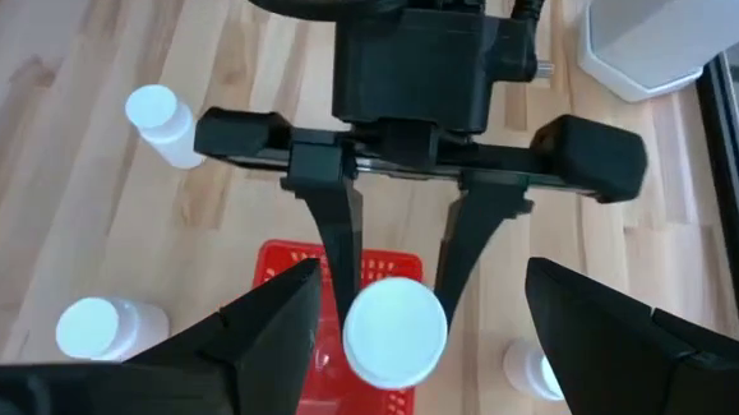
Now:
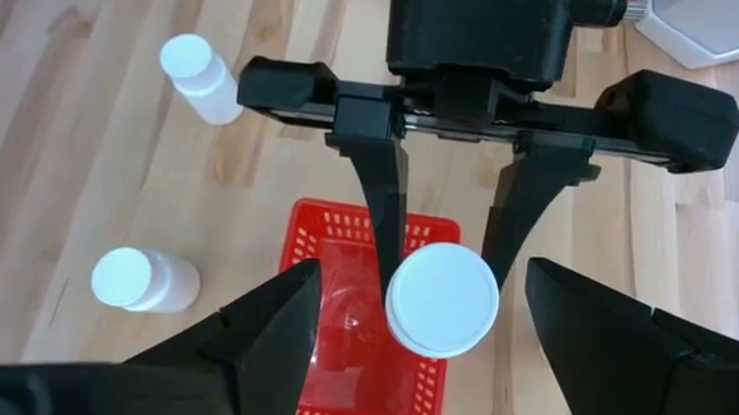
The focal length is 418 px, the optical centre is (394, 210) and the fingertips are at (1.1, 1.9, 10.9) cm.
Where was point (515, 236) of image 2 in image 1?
[462, 267]
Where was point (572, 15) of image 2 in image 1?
[488, 76]
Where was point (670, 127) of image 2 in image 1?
[588, 164]
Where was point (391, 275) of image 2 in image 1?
[347, 308]
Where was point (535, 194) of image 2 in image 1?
[478, 227]
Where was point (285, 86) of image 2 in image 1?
[240, 134]
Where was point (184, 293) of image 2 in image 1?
[153, 339]
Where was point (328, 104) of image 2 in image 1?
[283, 149]
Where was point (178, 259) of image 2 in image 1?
[146, 306]
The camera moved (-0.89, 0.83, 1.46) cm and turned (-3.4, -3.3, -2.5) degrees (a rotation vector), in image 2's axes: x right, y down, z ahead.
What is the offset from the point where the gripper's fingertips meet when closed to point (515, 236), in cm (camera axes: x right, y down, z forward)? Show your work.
In image 1: (462, 267)
Lens distortion: small
With the camera's turn undone = (462, 267) rotated by (3.4, 3.3, 2.5) degrees = (484, 246)
Parallax in x = 484 − 515 = -31 px
Pixels from centre = 484 − 394 = 90 px
Depth = (focal length × move right − pixels from centre × move ahead) / parallax = (418 × (-0.89) − 90 × 1.46) / (-31) = (-372.02 − 131.4) / (-31) = -503.42 / (-31) = 16.2 cm
Right of the camera = (x − centre x) × depth / focal length = (515 − 394) × 16.2 / 418 = 4.7 cm
Down from the camera = (y − centre y) × depth / focal length = (236 − 210) × 16.2 / 418 = 1.0 cm
From the fingertips = (right, down, depth) − fingertips = (4.7, 1.0, 16.2) − (1.1, 1.9, 10.9) = (3.6, -0.9, 5.3) cm
Between the fingers? no
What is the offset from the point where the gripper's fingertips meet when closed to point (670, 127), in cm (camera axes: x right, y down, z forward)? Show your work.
In image 1: (588, 164)
Lens distortion: small
With the camera's turn undone = (588, 164) rotated by (3.4, 3.3, 2.5) degrees = (622, 146)
Parallax in x = 622 − 670 = -48 px
Pixels from centre = 622 − 394 = 228 px
Depth = (focal length × move right − pixels from centre × move ahead) / parallax = (418 × (-0.89) − 228 × 1.46) / (-48) = (-372.02 − 332.88) / (-48) = -704.9 / (-48) = 14.7 cm
Right of the camera = (x − centre x) × depth / focal length = (670 − 394) × 14.7 / 418 = 9.7 cm
Down from the camera = (y − centre y) × depth / focal length = (127 − 210) × 14.7 / 418 = -2.9 cm
From the fingertips = (right, down, depth) − fingertips = (9.7, -2.9, 14.7) − (1.1, 1.9, 10.9) = (8.6, -4.8, 3.8) cm
Between the fingers? no
